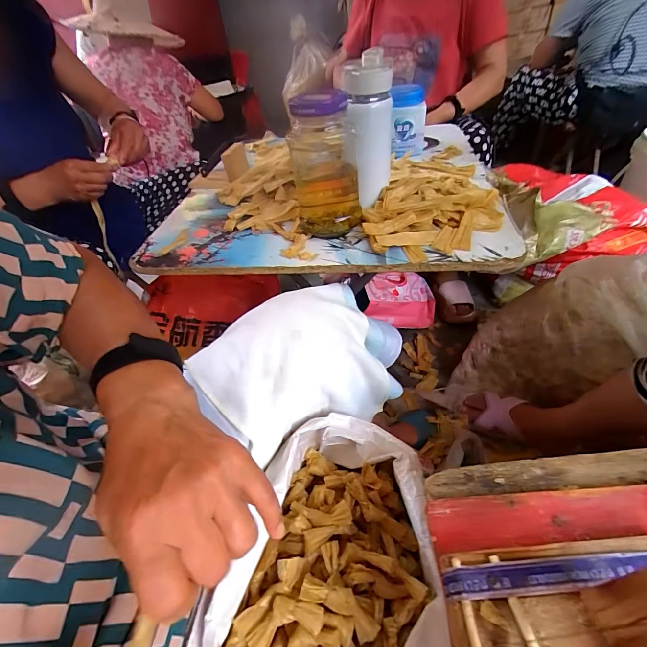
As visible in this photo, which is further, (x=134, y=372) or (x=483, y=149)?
(x=483, y=149)

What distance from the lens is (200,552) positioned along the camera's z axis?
18.5cm

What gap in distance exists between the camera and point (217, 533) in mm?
193

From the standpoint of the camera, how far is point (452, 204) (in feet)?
1.576

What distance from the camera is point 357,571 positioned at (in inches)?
13.41

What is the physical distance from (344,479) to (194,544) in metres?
0.266

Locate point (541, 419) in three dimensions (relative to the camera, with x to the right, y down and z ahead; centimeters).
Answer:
(40.9, 17.9, 62.4)

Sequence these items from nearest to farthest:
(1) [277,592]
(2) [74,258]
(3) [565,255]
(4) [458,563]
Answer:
(4) [458,563]
(2) [74,258]
(1) [277,592]
(3) [565,255]

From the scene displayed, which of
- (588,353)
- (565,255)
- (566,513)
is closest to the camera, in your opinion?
(566,513)

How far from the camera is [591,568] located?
22.0 cm

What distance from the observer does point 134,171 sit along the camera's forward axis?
123.0 cm

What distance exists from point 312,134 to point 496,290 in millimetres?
882

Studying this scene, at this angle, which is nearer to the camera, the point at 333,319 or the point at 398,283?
the point at 333,319

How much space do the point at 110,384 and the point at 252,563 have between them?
23.1 cm

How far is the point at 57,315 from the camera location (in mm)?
278

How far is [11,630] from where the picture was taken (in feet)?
0.665

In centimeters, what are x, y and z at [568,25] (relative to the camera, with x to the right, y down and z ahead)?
(97.7, -118.7, 132.4)

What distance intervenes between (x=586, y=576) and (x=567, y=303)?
0.607m

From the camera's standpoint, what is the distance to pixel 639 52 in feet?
3.876

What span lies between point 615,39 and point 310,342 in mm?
1667

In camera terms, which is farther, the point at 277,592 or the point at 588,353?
the point at 588,353

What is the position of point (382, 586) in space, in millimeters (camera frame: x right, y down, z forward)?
(61, 273, 345)

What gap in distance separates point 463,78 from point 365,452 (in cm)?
113.4
